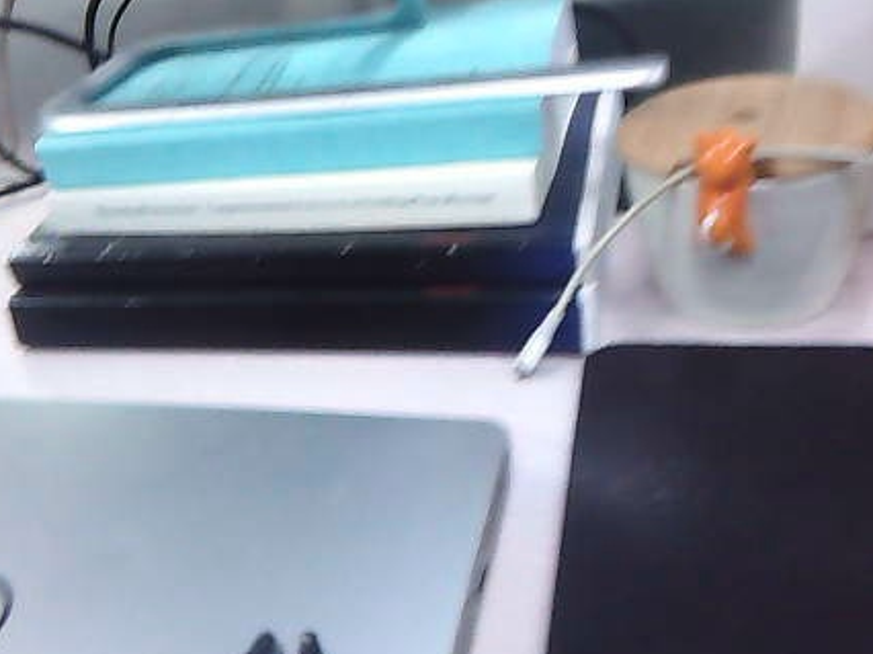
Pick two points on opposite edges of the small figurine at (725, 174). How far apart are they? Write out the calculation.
True size ≈ 4.6 cm
Edge pixels: (725, 128), (725, 249)
Size in the image = 249 − 128 = 121 px
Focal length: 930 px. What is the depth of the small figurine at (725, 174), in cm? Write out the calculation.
Distance = focal length × true size / size in the image = 930 × 4.6 / 121 = 35.4 cm
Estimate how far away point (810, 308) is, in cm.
39.4
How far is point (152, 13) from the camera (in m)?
0.618
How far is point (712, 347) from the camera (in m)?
0.385
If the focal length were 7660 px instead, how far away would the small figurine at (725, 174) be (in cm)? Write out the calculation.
Distance = focal length × true size / size in the image = 7660 × 4.6 / 121 = 291.2 cm
